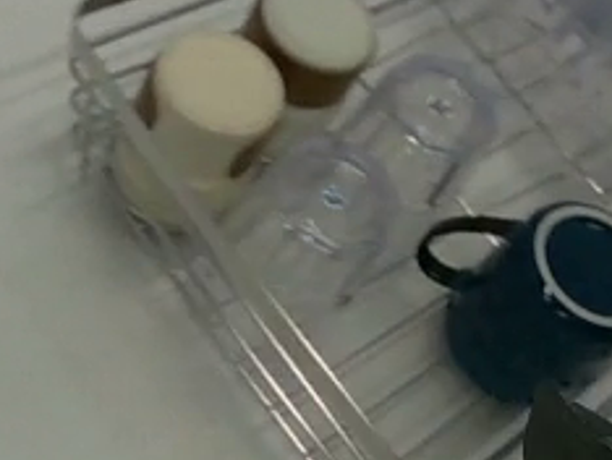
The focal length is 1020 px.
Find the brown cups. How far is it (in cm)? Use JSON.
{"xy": [207, 108], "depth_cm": 47.9}
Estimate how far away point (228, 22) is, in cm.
66.8
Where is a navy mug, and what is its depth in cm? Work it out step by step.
Location: (542, 301)
Opposite edges: (519, 220), (571, 387)
Size in pixels = √((571 - 519)² + (387 - 220)²) = 175 px
True size ≈ 9.5 cm
Depth = focal length × true size / size in pixels = 1020 × 9.5 / 175 = 55.4 cm
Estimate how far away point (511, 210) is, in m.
0.67
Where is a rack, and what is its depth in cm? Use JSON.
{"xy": [289, 416], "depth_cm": 54.3}
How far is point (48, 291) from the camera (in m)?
0.53
